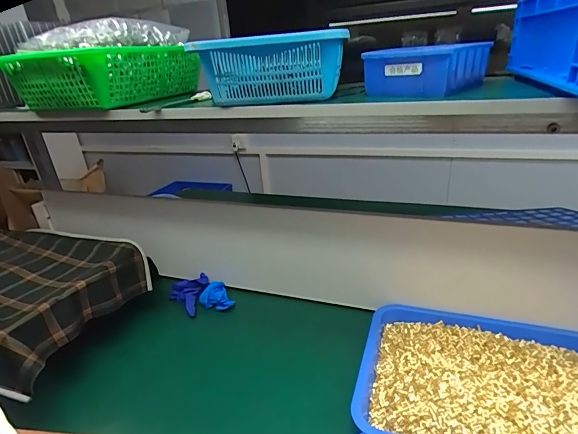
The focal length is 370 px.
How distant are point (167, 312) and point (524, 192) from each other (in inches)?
76.12

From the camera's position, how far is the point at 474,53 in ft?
1.77

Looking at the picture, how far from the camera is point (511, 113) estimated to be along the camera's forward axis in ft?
1.50

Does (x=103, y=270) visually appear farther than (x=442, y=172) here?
No

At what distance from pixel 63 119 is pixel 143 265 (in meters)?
0.33

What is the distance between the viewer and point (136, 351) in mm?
756

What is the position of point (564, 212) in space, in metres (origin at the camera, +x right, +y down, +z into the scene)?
(0.748, -0.012, 1.003)

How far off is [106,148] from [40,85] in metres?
2.01

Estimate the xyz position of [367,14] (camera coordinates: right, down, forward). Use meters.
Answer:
(0.530, -1.364, 2.500)

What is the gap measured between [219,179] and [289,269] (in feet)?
6.08

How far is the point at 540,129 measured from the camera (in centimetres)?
46.5

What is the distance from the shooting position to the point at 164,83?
2.457 ft

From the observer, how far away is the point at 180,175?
262.5cm

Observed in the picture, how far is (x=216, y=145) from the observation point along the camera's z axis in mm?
2295

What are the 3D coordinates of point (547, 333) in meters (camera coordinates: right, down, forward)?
(0.460, 0.207, 0.656)

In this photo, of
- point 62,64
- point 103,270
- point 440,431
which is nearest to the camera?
point 440,431

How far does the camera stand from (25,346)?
1.880ft

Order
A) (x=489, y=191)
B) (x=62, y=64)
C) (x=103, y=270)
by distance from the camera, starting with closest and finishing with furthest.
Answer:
(x=62, y=64)
(x=103, y=270)
(x=489, y=191)

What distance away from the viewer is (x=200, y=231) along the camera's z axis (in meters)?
0.86

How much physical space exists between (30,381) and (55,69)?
1.589ft

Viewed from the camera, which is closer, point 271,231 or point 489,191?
point 271,231

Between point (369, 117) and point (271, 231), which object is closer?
point (369, 117)

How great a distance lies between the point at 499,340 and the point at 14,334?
79.9cm
